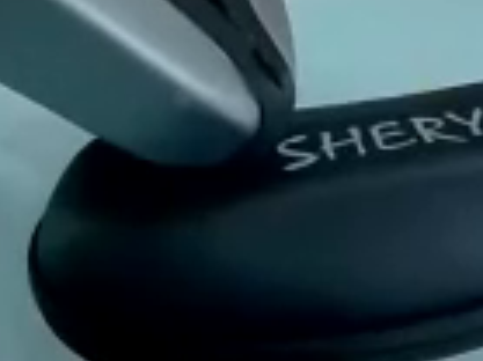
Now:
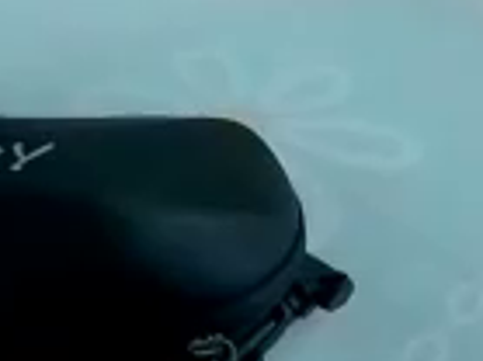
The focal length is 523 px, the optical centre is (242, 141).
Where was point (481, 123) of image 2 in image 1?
out of view
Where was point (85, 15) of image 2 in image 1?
hidden
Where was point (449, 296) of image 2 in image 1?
out of view
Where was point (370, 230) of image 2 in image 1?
out of view
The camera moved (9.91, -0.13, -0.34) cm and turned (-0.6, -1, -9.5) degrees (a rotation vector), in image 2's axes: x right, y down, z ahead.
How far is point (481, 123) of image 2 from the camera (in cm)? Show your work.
Match in image 1: out of view, so can't triangulate
Depth by eye ≈ 26.5 cm
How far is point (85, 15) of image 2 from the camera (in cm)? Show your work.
Match in image 1: hidden, so can't triangulate
Depth by eye ≈ 35.4 cm
